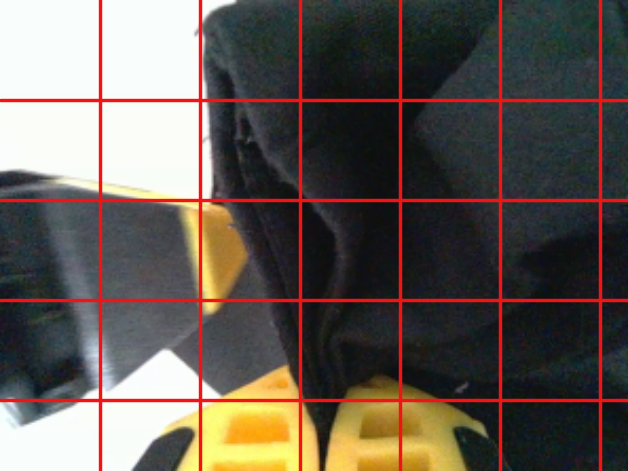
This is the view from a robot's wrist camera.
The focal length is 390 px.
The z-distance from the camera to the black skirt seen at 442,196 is 90 mm.
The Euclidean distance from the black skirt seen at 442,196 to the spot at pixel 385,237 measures 16 mm.
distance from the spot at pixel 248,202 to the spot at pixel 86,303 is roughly 64 mm
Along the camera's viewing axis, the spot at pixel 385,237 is 91 mm out.
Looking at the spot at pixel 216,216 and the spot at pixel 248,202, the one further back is the spot at pixel 216,216.
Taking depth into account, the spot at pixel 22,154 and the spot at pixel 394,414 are 326 mm apart.
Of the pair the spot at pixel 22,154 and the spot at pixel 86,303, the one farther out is the spot at pixel 22,154.
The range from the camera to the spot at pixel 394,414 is 70 mm.
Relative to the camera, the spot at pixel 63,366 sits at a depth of 108 mm.
